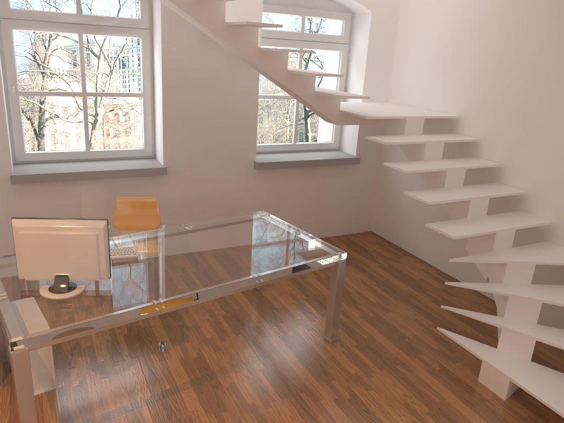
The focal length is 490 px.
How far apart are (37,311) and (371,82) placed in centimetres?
429

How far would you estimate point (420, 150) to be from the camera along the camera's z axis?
4.43 metres

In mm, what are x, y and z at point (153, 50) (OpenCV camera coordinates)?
(-1234, -1547, 4706)

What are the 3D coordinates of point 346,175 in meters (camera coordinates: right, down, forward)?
(0.77, -0.43, 5.84)

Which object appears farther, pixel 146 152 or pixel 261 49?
pixel 146 152

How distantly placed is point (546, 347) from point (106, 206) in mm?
4045

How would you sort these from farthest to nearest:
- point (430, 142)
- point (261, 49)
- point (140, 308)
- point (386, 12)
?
point (386, 12) > point (430, 142) > point (261, 49) > point (140, 308)

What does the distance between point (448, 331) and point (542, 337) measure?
64cm

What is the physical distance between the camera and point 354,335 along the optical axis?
3.94 metres

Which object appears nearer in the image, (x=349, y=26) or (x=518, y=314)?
(x=518, y=314)

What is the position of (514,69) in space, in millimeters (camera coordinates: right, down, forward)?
(2027, -1235, 4254)

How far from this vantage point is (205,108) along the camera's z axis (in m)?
4.81

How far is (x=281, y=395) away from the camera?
321cm

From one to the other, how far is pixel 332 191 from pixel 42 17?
3.44 m

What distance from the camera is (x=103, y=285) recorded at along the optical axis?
9.62 feet

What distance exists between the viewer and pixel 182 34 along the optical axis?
14.7 ft

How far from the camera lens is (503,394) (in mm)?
3300

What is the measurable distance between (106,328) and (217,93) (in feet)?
9.30

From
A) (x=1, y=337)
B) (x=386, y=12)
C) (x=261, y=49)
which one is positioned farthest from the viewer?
(x=386, y=12)

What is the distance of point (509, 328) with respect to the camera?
137 inches

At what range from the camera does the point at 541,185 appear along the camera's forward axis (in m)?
4.13

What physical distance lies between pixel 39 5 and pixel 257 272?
4.58 meters

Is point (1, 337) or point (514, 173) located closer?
point (1, 337)
